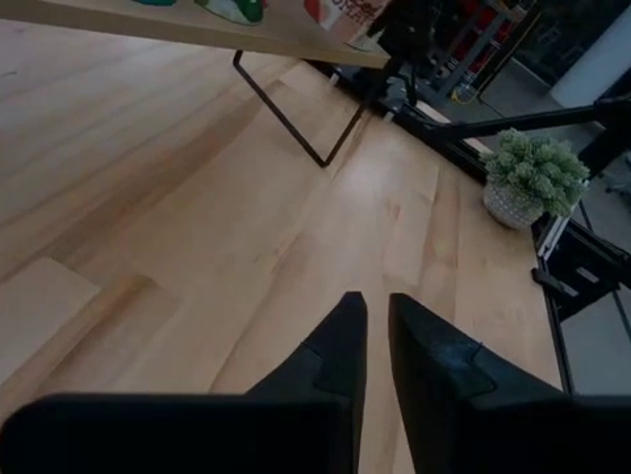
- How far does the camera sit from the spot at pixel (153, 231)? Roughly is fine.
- 33 cm
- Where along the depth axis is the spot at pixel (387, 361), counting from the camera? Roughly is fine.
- 36 cm
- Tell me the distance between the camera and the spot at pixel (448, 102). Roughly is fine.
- 313 cm
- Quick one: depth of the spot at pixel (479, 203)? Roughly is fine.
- 66 cm
